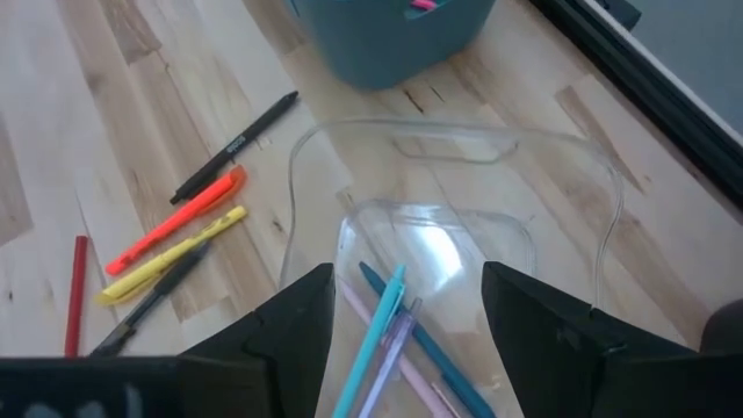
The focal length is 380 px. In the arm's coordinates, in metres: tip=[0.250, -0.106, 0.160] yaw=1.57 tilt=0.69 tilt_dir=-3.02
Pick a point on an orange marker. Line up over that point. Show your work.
Orange marker: pixel (177, 221)
Going straight down, the gripper lands at: (410, 311)
Gap right in the image ≈ -0.189 m
Gap up in the image ≈ 0.074 m
Image right, in the arm's axes = (cos(yaw), sin(yaw)) = (cos(1.57), sin(1.57)) = (0.001, 1.000)
Image up, in the arm's axes = (-sin(yaw), cos(yaw)) = (-1.000, 0.001)
Move = gap right × image right + gap up × image up = -0.189 × (0.001, 1.000) + 0.074 × (-1.000, 0.001) = (-0.074, -0.189) m
New position = tip + move = (0.250, -0.106) + (-0.074, -0.189) = (0.176, -0.295) m
Length of the move = √((-0.074)² + (-0.189)²) = 0.203 m
Already lined up (within 0.02 m)? 0.203 ≥ 0.02, so no
